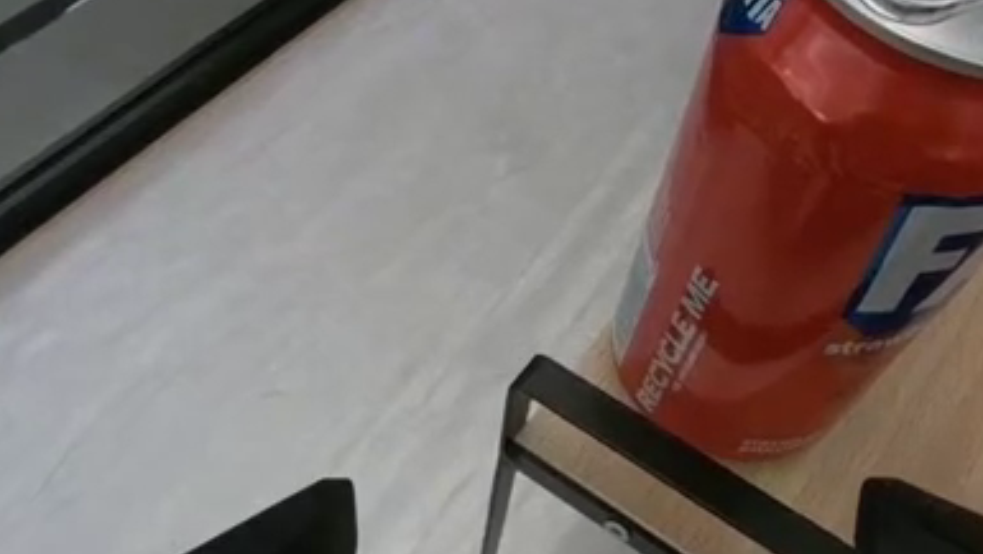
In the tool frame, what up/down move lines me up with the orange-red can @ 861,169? 0.041 metres up
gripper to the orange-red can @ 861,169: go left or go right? right
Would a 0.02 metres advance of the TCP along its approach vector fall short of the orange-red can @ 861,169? yes
